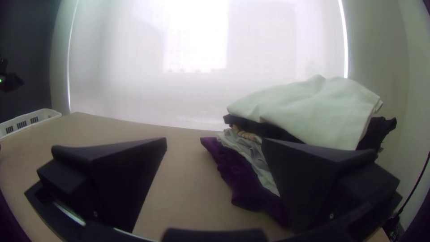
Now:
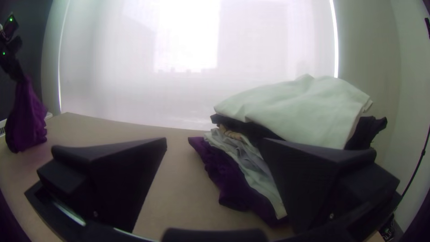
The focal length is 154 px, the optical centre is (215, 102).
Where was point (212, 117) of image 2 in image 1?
[224, 117]
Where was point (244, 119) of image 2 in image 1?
[258, 119]
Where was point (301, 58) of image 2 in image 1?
[311, 59]
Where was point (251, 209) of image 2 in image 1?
[263, 209]
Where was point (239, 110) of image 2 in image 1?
[254, 111]
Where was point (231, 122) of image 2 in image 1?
[245, 123]
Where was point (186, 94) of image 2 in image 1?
[197, 95]
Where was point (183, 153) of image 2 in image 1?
[195, 153]
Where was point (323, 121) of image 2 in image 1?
[337, 122]
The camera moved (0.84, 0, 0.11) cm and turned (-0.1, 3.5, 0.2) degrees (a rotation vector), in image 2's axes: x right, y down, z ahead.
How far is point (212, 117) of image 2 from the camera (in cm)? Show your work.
Match in image 1: (224, 117)
Lens distortion: small
Without the rotation = (224, 117) rotated by (0.1, -3.5, -0.2) degrees = (215, 117)
Shift in x = 215 − 212 = 3 px, too small to triangulate
Depth by eye ≈ 37.8 cm
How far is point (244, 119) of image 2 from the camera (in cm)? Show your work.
Match in image 1: (258, 119)
Lens distortion: small
Without the rotation = (258, 119) rotated by (0.1, -3.5, -0.2) degrees = (248, 118)
Shift in x = 248 − 244 = 4 px, too small to triangulate
Depth by eye ≈ 23.2 cm
